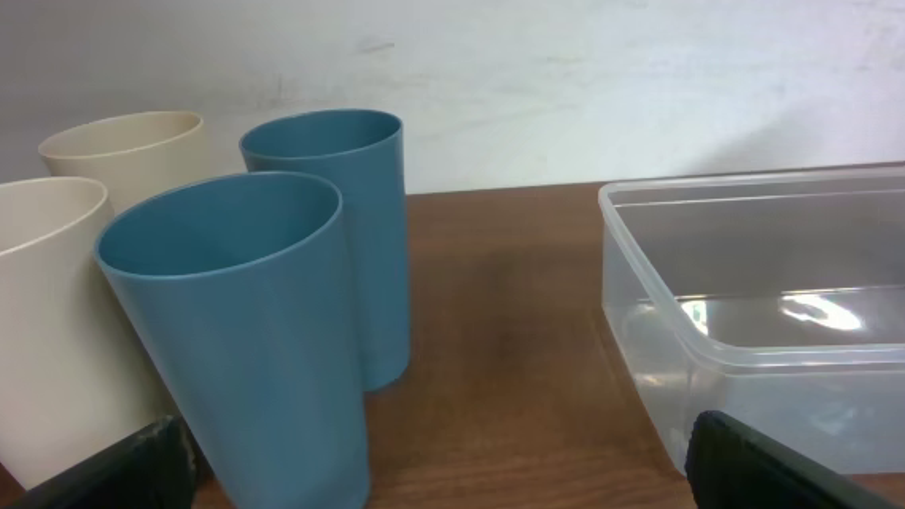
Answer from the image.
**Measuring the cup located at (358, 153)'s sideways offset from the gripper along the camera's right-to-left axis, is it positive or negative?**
positive

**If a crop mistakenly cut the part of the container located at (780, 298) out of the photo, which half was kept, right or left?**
left

